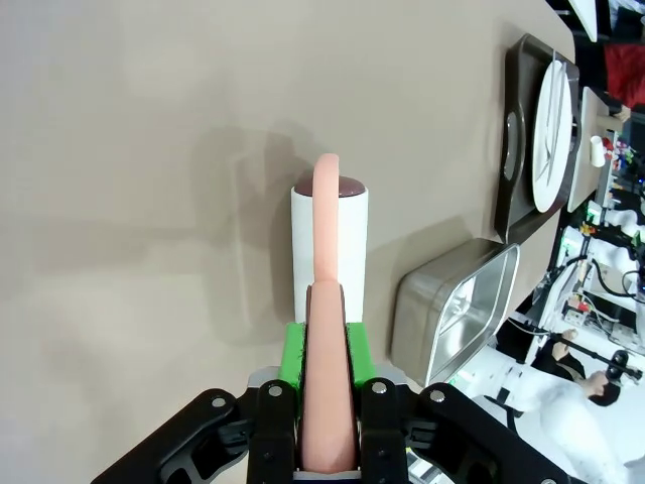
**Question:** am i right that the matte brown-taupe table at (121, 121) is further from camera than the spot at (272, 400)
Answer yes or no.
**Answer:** yes

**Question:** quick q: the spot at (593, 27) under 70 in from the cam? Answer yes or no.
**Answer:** yes

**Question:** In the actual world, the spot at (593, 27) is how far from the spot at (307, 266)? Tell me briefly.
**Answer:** The spot at (307, 266) lies at a distance from the spot at (593, 27) of about 49.6 in.

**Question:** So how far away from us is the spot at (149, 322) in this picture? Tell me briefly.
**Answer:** Measured from the camera, the spot at (149, 322) is 7.0 in away.

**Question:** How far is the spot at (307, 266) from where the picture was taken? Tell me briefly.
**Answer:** Measured from the camera, the spot at (307, 266) is 7.5 in away.

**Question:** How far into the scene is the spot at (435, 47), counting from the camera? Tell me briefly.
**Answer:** The distance between the lens and the spot at (435, 47) is 10.5 in.

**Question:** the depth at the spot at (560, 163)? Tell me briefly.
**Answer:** The camera is separated from the spot at (560, 163) by 22.4 in.

